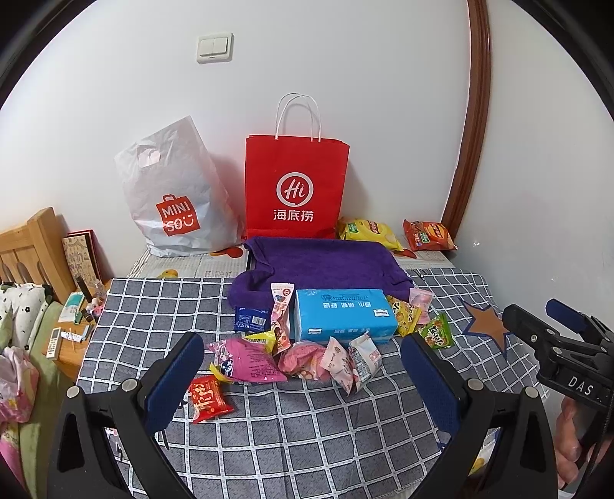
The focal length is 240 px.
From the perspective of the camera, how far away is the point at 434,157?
2.028 feet

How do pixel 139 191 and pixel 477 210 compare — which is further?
pixel 477 210

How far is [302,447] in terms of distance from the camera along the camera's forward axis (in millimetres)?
225

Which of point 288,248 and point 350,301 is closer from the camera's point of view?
point 350,301

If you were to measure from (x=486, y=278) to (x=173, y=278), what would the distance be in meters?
0.873

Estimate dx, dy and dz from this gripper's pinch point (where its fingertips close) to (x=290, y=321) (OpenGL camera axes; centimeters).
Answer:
(-1.9, -5.6, -25.4)

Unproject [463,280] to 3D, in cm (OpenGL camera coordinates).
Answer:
(45.1, -3.9, -55.0)

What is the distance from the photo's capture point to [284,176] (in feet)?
1.635

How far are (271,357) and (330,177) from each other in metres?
0.404

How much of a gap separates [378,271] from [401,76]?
557mm

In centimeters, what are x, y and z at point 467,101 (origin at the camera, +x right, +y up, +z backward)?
(55.4, 55.1, -49.3)

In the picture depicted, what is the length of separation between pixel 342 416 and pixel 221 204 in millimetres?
477

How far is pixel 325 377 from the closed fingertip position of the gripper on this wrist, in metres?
0.184

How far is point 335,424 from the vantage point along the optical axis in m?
0.249

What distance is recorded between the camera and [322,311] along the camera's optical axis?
347 millimetres

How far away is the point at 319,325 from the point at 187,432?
0.786 feet

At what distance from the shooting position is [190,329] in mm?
350

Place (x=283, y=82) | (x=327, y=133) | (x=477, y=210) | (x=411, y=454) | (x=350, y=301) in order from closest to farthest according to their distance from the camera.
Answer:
(x=411, y=454) < (x=350, y=301) < (x=283, y=82) < (x=327, y=133) < (x=477, y=210)

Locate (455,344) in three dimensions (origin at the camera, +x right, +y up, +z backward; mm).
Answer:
(287, -147, -358)

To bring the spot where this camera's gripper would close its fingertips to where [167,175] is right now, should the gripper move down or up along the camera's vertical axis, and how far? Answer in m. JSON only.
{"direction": "up", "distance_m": 0.217}

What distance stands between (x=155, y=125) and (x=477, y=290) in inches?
38.04

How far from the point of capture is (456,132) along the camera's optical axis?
56.5 centimetres

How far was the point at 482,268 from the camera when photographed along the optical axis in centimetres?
60.9

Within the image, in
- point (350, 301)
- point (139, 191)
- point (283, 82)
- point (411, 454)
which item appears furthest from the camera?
point (283, 82)

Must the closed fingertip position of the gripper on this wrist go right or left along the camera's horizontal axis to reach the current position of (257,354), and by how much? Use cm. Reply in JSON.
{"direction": "left", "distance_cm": 5.6}

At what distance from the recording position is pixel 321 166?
491 millimetres

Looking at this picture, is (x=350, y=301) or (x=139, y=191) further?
(x=139, y=191)
